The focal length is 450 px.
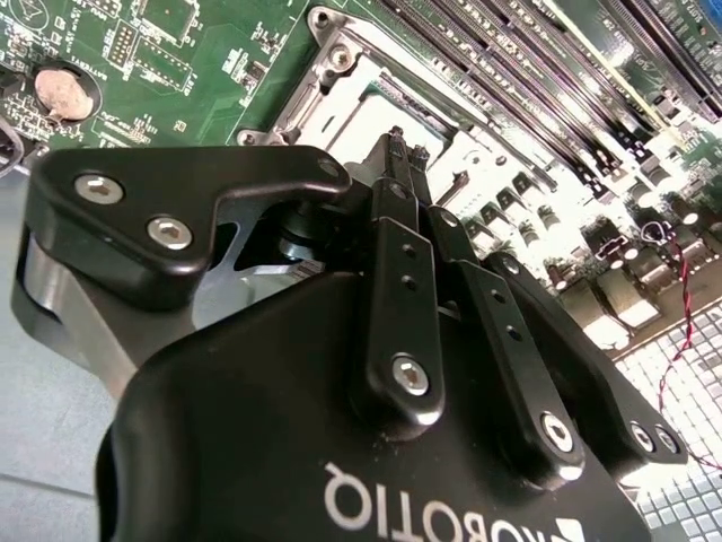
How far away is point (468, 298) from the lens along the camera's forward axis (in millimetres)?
102

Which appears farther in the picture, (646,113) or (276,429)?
(646,113)

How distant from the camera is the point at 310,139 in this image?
0.181 metres

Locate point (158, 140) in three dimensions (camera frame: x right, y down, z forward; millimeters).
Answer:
(-84, -54, 187)

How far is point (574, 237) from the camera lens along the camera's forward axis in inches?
8.82

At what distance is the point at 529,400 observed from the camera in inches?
3.07

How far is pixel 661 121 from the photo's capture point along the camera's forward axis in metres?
0.158

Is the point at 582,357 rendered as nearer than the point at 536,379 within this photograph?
No

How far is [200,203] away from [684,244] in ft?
0.736

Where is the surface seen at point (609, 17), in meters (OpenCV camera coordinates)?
(0.090, -0.091, 0.159)

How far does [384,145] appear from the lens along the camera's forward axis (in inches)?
6.23

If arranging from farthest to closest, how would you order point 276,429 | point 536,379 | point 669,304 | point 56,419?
point 669,304
point 56,419
point 536,379
point 276,429

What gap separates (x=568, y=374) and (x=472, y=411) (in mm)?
40

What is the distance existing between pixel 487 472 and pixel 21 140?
0.699 ft

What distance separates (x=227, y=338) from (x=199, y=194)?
0.109 ft

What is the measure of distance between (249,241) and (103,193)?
41 millimetres

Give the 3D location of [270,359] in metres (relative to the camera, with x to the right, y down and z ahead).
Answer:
(-0.014, 0.014, 0.070)

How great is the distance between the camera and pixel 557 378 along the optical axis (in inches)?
4.27

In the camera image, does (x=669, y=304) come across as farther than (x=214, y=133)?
Yes

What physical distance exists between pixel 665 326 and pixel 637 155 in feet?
0.303

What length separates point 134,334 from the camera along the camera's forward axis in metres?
0.072

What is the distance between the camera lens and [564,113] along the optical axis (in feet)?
0.589

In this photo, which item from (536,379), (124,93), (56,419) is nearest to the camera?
(536,379)
